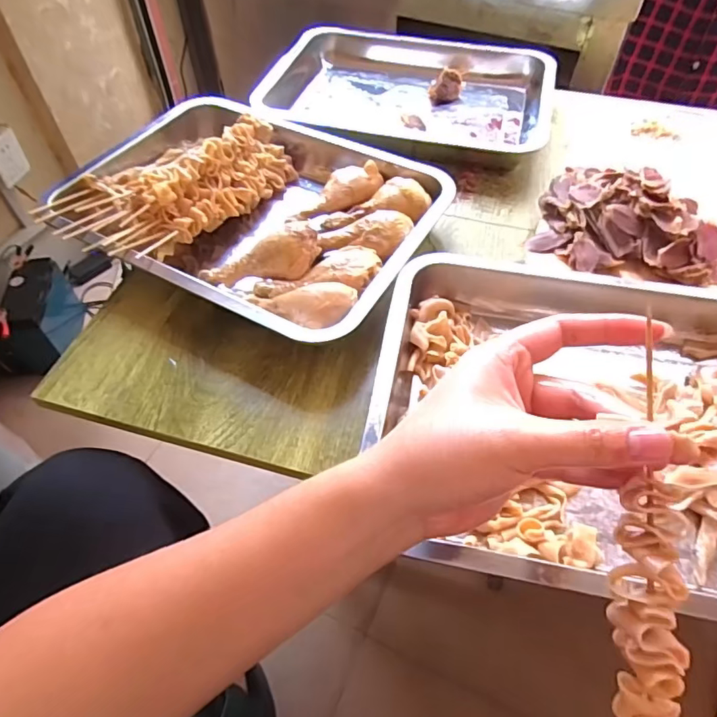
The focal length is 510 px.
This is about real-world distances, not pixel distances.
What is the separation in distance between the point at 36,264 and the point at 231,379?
0.886m

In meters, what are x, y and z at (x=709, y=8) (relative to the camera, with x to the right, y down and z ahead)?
(0.747, -0.745, 1.079)

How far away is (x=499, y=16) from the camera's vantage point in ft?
2.572

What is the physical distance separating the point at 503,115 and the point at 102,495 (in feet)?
2.142

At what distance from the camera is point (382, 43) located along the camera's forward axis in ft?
2.457

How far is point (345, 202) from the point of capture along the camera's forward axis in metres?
0.526

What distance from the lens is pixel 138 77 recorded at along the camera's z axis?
1.178 m

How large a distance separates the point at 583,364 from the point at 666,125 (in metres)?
0.340

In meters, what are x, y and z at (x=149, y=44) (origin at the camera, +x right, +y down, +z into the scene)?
(-0.479, -0.720, 1.161)

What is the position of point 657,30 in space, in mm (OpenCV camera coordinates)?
(686, -753, 1164)

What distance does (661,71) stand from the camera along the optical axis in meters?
1.196

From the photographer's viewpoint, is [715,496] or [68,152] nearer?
[715,496]

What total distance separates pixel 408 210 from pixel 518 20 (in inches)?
19.91

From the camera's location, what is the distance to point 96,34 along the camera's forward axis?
105.7 centimetres

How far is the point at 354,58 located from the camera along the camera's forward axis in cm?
75.5

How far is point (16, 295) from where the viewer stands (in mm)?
1015

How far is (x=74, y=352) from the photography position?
0.436 metres

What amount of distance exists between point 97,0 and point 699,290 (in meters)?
1.217

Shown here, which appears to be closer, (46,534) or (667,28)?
(46,534)

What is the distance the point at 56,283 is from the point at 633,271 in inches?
44.27

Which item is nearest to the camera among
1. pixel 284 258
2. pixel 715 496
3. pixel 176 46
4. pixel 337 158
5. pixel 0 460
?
pixel 715 496

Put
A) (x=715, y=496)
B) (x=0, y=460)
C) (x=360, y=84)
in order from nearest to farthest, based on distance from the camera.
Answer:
(x=715, y=496) < (x=0, y=460) < (x=360, y=84)

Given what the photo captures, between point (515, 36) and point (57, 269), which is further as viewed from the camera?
point (57, 269)
